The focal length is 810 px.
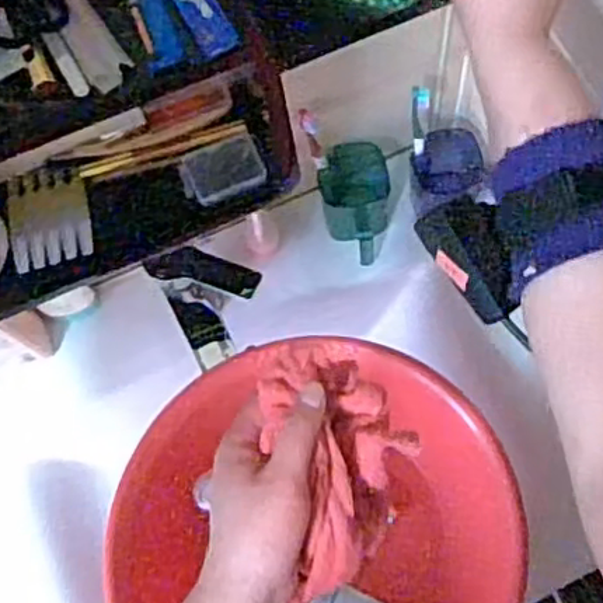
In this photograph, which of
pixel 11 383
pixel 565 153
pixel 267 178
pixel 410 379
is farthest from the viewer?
pixel 11 383

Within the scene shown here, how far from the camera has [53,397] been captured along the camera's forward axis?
91.9 centimetres

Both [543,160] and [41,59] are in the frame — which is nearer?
[543,160]

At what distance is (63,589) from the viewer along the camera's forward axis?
0.906 metres

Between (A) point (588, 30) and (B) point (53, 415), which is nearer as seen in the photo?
(A) point (588, 30)

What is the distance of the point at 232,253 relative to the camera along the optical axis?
91.9cm

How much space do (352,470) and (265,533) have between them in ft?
0.262

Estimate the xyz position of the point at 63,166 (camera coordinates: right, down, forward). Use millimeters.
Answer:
(-192, -111, 672)

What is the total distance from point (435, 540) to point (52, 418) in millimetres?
434

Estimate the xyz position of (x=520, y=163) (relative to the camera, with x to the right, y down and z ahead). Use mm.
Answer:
(109, -68, 389)

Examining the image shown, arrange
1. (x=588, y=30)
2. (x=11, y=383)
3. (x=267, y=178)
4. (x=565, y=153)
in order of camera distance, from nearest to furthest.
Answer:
(x=565, y=153)
(x=588, y=30)
(x=267, y=178)
(x=11, y=383)

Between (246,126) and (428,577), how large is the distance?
464 mm

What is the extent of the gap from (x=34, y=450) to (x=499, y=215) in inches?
26.60

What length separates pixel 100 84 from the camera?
47.5cm

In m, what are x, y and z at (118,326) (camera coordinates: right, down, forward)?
(-0.204, 0.026, 0.932)

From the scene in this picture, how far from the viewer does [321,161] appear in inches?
34.47

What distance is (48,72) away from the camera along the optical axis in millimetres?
470

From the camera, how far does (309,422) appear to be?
1.526 ft

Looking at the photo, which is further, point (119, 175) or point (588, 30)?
point (119, 175)

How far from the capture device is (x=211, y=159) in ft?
2.159

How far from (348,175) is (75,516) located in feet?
1.568

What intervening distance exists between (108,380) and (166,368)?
0.064 m

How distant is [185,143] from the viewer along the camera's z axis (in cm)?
66.5
